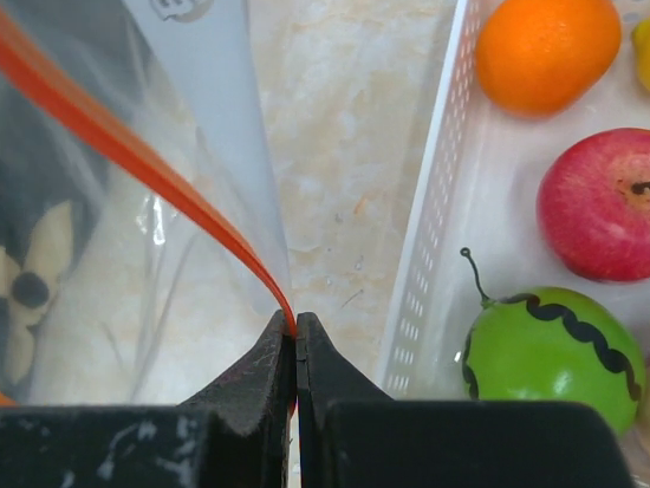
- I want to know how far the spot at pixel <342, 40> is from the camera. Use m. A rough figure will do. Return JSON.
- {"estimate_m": 0.39}
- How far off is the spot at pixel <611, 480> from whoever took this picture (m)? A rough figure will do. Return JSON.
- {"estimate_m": 0.03}
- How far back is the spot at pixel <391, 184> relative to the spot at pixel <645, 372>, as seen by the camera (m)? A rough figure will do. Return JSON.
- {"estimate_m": 0.11}
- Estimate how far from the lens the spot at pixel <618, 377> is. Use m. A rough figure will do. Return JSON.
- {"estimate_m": 0.20}
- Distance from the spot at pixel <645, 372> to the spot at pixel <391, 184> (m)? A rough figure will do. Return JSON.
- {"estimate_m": 0.19}
